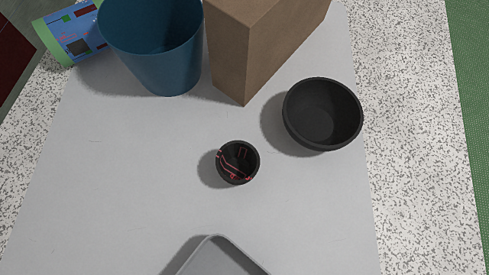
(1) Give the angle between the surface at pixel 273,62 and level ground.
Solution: around 90°
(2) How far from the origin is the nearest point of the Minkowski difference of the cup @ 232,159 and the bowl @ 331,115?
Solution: around 5.0cm
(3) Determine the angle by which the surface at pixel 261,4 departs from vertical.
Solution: around 90°
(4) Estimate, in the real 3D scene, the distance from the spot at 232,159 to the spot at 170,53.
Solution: around 15.1cm
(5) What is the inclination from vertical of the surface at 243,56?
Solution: around 0°
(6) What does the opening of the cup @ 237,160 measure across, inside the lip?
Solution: around 4.6cm
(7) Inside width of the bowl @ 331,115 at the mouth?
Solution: around 9.6cm
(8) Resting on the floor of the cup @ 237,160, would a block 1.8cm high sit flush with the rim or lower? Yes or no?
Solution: yes
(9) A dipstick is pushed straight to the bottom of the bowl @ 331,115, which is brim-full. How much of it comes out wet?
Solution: around 3.9cm
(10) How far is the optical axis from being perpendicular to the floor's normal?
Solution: around 67°
